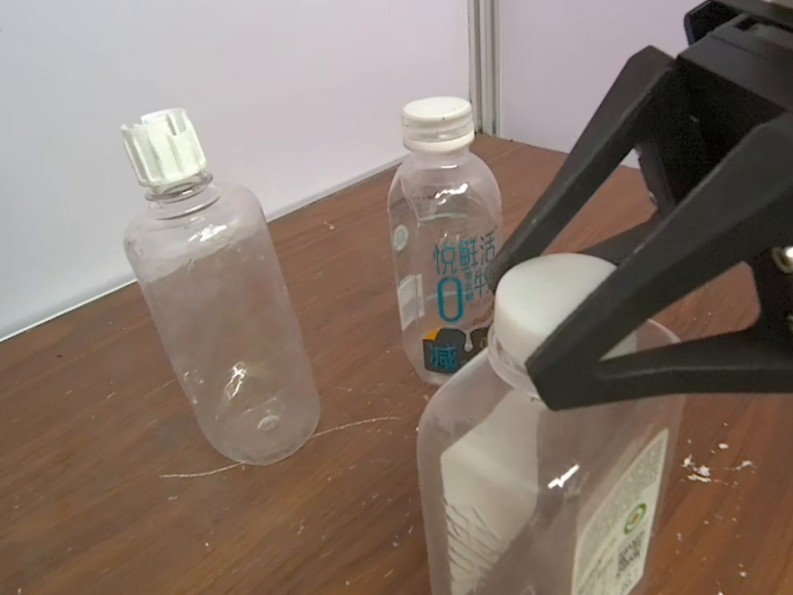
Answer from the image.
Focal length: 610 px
Input: Which would be less likely to stick out past the edges of a small coaster if placed on it, the white cap at (166,153) or the bottle at (202,251)?
Output: The white cap.
Input: If the photo is rotated 90 degrees clockwise, which ends up farther right: the bottle at (202,251) or the white cap at (166,153)?
Output: The white cap.
Input: If the arm carries something sideways from the white cap at (166,153) to the round cap at (544,285), which direction does it move across the picture, left or right?
Output: Right.
Input: If the wrist rolled 180 degrees so the camera is upside down, would the round cap at (544,285) show up to the left or right of the bottle at (202,251)?
Output: Left.
Input: If the image were cropped to keep only x < width / 2, would the bottle at (202,251) be cut out?
Output: No.
Input: For a product photo, which of the bottle at (202,251) or the white cap at (166,153) would fit in the smaller light tent?
Output: The white cap.
